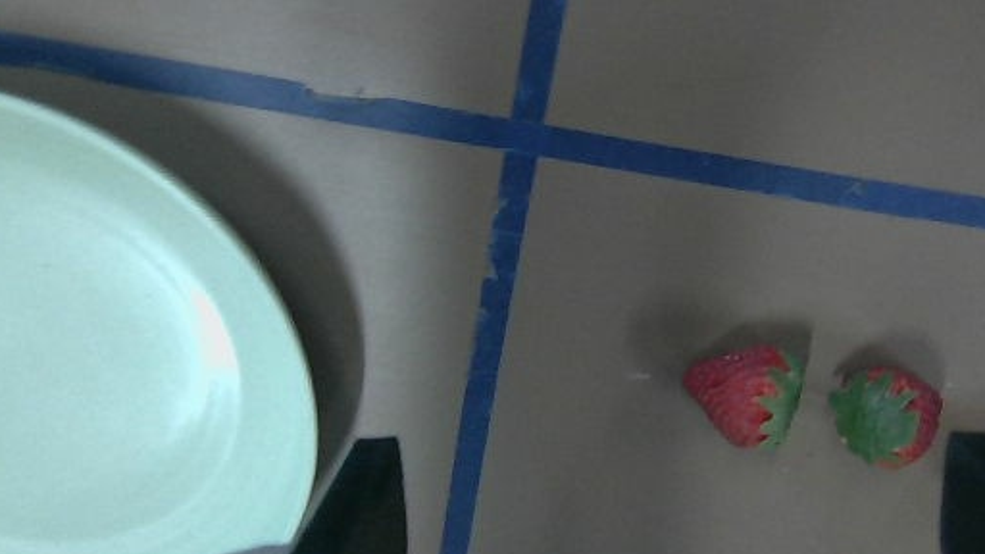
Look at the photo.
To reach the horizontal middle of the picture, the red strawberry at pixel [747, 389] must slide left.
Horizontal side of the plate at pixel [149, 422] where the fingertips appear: right
